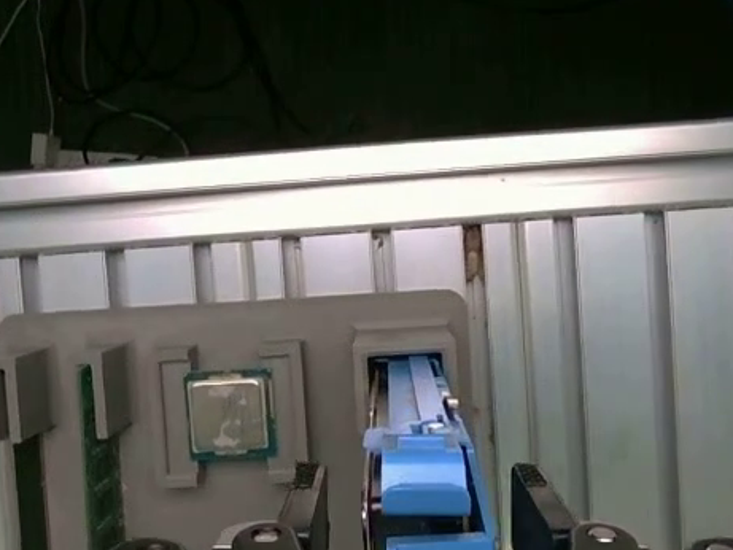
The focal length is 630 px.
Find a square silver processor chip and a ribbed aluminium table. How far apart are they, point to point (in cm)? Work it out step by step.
Square silver processor chip: pixel (231, 415), depth: about 26.1 cm
Ribbed aluminium table: pixel (673, 333), depth: about 27.6 cm
Difference across the image: about 19.4 cm
Depth difference = 27.6 - 26.1 = 1.5 cm
Distance = sqrt(difference across the image^2 + depth difference^2) = sqrt(19.4^2 + 1.5^2) = 19.5 cm
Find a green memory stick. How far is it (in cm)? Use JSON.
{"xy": [100, 469], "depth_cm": 25.8}
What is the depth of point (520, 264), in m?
0.28
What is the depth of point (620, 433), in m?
0.28
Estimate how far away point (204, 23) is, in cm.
110.7
